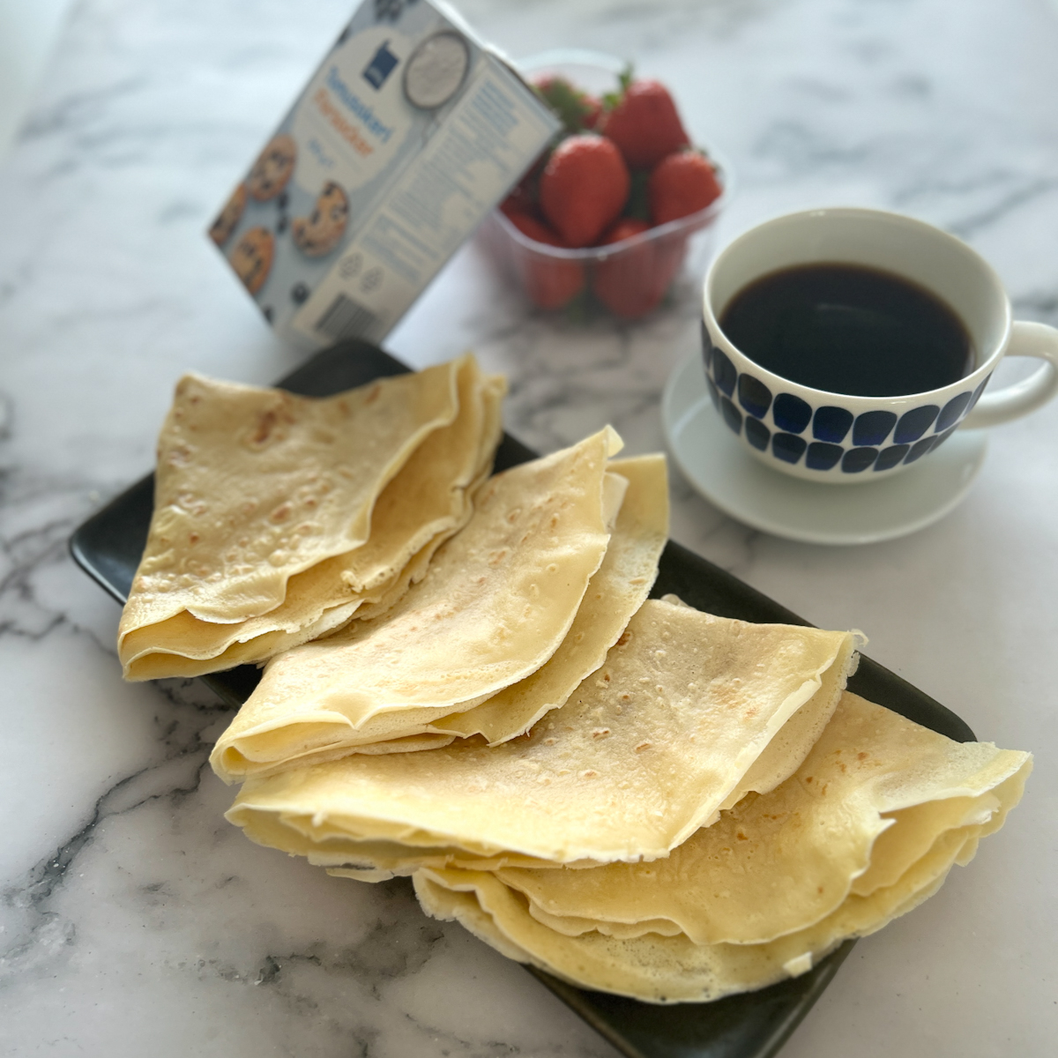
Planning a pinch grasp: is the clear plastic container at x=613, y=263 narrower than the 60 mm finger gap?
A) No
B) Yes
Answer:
A
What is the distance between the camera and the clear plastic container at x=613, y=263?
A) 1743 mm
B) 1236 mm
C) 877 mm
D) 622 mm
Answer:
D
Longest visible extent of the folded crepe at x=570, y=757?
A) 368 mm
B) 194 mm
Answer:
B
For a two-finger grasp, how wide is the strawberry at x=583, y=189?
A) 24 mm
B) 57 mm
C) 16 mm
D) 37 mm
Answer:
D
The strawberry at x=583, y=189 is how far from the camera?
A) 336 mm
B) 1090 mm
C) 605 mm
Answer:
C
